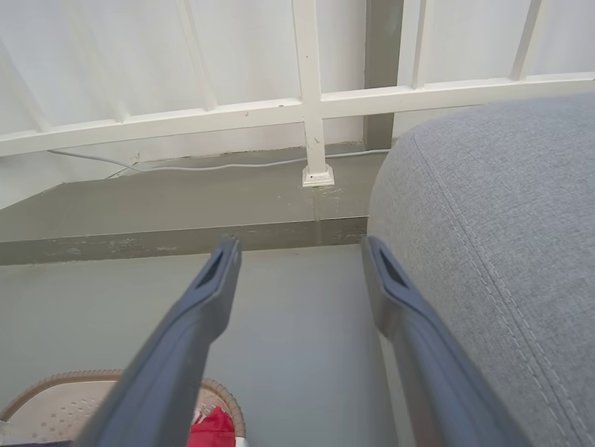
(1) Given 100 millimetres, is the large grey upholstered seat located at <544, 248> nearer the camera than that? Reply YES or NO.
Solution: NO
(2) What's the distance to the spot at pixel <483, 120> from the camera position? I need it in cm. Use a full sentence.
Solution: From the viewpoint of this photo, the spot at pixel <483, 120> is 27.3 centimetres away.
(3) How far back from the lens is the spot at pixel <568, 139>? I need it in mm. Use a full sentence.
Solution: Relative to the camera, the spot at pixel <568, 139> sits at a depth of 219 millimetres.
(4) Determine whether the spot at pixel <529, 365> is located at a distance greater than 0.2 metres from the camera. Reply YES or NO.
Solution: NO
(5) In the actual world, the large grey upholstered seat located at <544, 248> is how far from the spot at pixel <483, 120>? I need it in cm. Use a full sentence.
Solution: As the crow flies, the large grey upholstered seat located at <544, 248> to the spot at pixel <483, 120> is 15.4 centimetres.
